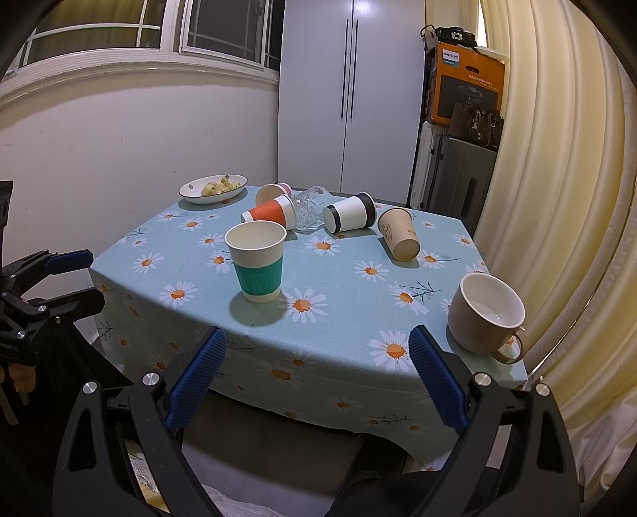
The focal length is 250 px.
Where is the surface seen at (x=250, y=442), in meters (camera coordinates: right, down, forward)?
(-0.164, 0.448, 0.481)

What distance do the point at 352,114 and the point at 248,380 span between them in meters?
1.660

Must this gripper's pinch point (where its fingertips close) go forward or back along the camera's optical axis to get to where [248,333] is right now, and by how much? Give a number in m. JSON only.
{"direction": "forward", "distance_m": 0.145}

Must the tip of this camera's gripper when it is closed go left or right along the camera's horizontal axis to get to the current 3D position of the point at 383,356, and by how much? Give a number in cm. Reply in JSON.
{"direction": "right", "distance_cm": 7.5}

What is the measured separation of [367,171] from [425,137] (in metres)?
0.499

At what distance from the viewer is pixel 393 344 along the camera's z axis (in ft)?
0.885

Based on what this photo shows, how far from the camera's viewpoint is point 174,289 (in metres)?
0.326

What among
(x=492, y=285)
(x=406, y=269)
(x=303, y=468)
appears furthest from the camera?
(x=303, y=468)

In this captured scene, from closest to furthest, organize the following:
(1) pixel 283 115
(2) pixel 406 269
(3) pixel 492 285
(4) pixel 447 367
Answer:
(4) pixel 447 367 < (3) pixel 492 285 < (2) pixel 406 269 < (1) pixel 283 115

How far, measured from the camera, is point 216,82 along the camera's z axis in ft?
2.893

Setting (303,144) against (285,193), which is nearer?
(285,193)

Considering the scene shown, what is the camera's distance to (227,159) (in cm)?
119.9

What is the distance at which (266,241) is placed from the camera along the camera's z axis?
31.5cm

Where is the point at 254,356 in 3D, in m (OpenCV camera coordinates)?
(-0.077, 0.117, 0.288)

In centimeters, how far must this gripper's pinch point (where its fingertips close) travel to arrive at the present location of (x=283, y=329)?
16.5

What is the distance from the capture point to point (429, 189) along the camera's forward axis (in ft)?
4.110

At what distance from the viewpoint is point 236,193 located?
61.5cm

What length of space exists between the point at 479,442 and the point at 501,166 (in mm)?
1324

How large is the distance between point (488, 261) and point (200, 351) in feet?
4.695

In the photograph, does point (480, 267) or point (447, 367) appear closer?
point (447, 367)

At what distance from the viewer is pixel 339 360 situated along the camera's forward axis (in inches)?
9.99

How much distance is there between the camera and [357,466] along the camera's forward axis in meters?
0.418

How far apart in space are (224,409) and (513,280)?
1.280 m

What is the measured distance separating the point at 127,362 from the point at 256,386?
1.256ft

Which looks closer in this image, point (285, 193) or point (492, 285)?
point (492, 285)

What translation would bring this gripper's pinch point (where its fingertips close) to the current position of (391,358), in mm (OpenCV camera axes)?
(84, 70, 124)

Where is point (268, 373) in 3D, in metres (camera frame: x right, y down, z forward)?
(-0.064, 0.148, 0.305)
